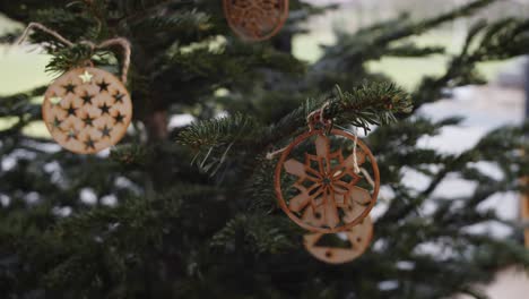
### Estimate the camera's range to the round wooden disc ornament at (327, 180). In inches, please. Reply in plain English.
Measured from the camera, the round wooden disc ornament at (327, 180) is 25.0 in away.

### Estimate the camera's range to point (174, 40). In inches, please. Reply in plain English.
Measured from the camera, point (174, 40) is 31.9 in away.

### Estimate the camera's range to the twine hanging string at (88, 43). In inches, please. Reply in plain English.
Measured from the camera, the twine hanging string at (88, 43) is 24.5 in away.

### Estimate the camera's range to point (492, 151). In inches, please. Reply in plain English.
Measured from the camera, point (492, 151) is 34.1 in away.

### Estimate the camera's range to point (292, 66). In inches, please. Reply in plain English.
Measured from the camera, point (292, 66) is 31.3 in away.

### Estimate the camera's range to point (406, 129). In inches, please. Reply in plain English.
Measured from the camera, point (406, 129) is 30.6 in away.

